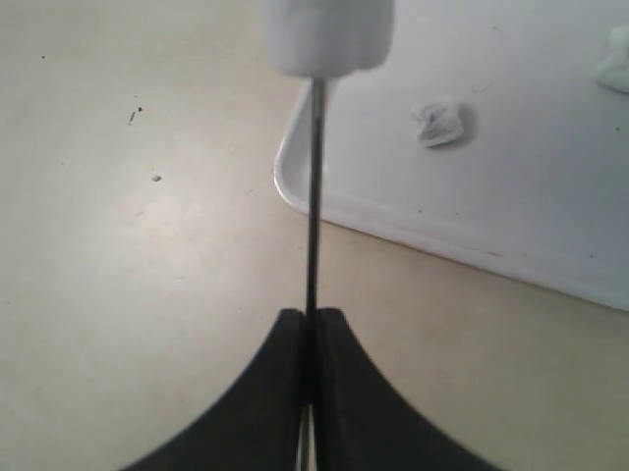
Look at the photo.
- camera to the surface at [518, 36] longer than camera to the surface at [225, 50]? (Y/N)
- N
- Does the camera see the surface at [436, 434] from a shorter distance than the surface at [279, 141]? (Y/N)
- Y
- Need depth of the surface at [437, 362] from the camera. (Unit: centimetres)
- Roughly 23.5cm
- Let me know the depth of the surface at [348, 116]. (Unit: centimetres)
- Roughly 29.3cm
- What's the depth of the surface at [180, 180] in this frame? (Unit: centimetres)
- Roughly 33.0cm
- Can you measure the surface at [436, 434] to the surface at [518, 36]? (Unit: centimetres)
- Roughly 25.5cm
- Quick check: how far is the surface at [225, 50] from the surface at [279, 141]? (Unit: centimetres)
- Roughly 9.2cm
